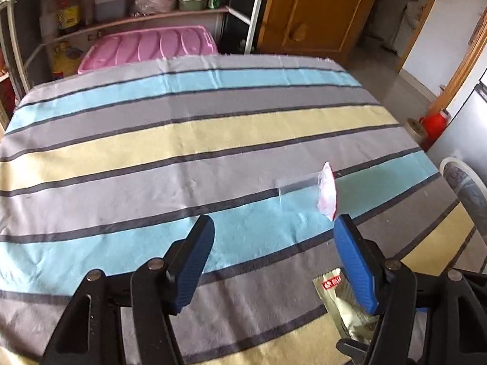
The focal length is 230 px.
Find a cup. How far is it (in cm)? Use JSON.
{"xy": [326, 191], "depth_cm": 18.0}
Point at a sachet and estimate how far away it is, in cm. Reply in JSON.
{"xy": [345, 304], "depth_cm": 13.1}
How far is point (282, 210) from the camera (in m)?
0.183
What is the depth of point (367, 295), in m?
0.065
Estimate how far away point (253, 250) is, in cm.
15.5
